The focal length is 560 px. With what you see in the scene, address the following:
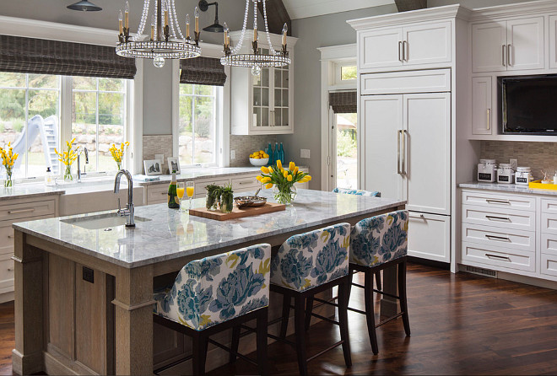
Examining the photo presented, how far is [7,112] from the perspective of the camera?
5.39 meters

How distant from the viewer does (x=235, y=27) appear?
7.37 metres

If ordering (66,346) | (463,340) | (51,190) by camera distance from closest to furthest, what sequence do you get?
(66,346)
(463,340)
(51,190)

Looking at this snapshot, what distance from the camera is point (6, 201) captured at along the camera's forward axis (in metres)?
4.65

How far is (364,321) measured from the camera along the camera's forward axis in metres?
4.40

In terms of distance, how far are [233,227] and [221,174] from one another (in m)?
3.11

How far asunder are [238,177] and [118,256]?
4095 millimetres

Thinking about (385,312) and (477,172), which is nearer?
(385,312)

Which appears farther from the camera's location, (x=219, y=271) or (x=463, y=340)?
(x=463, y=340)

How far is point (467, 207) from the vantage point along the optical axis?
5727 millimetres

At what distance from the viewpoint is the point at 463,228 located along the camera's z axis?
5.77 metres

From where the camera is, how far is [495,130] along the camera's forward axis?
5668 millimetres

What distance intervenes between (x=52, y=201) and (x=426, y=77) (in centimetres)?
383

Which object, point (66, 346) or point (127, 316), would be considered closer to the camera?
point (127, 316)

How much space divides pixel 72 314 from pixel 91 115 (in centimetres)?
322

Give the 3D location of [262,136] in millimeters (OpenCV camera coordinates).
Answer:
(-220, -719, 7930)

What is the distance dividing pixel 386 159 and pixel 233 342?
132 inches

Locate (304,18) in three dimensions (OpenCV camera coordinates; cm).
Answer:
(35, -232, 767)

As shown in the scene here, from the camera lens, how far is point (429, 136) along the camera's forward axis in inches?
231

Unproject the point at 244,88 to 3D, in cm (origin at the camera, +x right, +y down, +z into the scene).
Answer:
(-44, -127, 721)

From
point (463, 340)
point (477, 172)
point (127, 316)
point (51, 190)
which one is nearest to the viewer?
point (127, 316)

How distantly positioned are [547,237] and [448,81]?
1.77 meters

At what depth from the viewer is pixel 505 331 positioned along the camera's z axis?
4.19 meters
